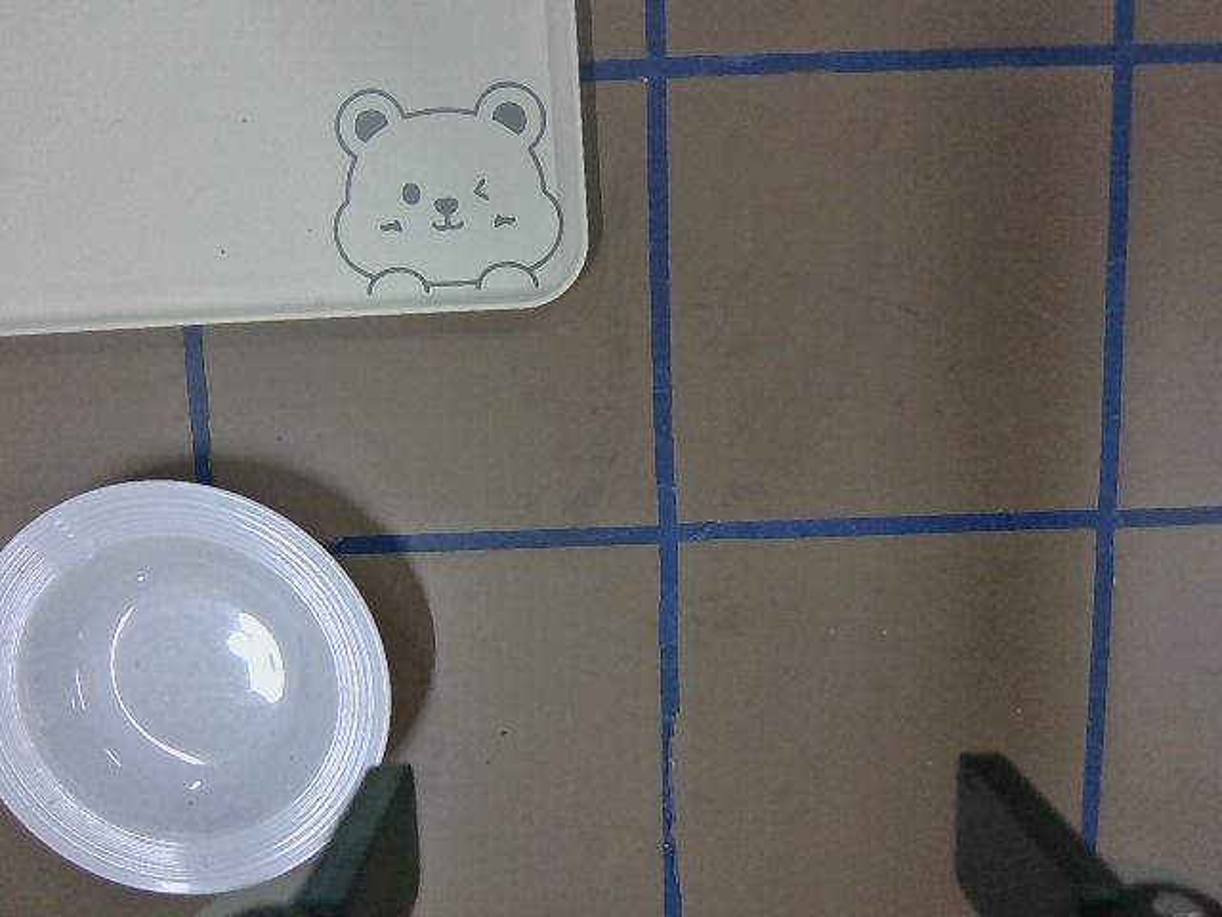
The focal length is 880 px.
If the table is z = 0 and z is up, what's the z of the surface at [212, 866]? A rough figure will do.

27 millimetres.

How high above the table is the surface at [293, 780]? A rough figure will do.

18 millimetres.

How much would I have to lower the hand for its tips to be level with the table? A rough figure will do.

315 millimetres.

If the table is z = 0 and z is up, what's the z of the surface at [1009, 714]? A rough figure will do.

0 millimetres.

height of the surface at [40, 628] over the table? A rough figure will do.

23 millimetres.

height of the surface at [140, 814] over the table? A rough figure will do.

22 millimetres.

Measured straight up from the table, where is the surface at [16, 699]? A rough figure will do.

27 millimetres.

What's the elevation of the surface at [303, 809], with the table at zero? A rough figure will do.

22 millimetres.

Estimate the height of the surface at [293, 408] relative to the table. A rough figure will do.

0 millimetres.

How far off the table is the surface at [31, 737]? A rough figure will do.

27 millimetres.

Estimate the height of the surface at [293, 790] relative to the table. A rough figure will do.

19 millimetres.

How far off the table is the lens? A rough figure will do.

464 millimetres.

